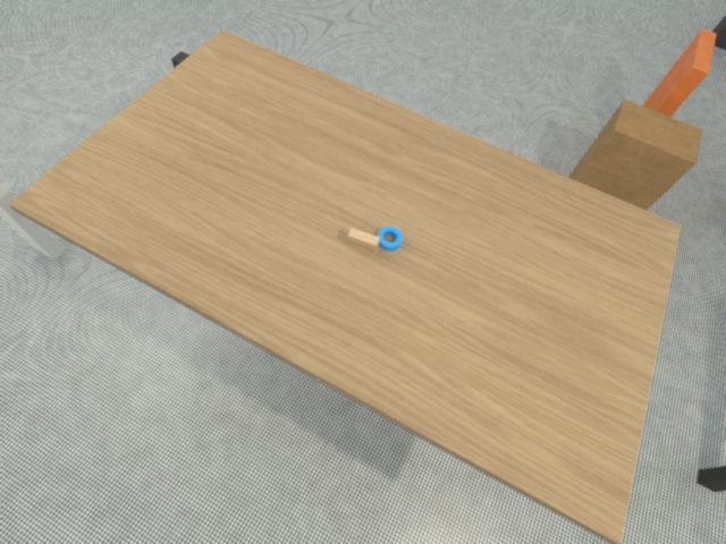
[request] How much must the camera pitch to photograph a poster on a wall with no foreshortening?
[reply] 60°
